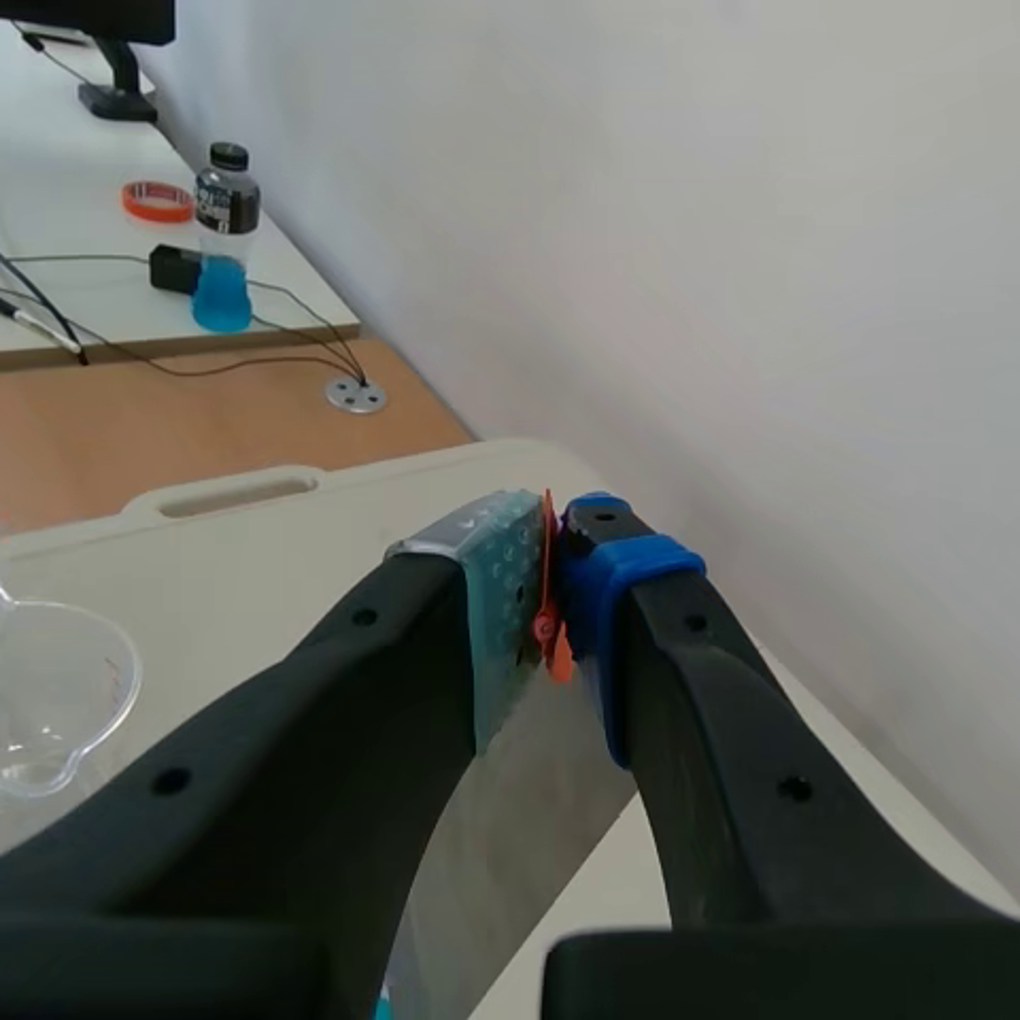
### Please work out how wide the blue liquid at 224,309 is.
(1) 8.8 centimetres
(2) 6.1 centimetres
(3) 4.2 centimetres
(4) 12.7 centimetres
2

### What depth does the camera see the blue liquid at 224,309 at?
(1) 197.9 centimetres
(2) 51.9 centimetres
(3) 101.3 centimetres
3

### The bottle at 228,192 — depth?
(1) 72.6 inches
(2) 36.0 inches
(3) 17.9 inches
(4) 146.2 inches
2

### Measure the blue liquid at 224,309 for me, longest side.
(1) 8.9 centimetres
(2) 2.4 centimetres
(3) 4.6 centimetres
1

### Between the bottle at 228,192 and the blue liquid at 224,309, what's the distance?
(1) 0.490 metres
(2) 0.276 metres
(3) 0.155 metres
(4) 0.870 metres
3

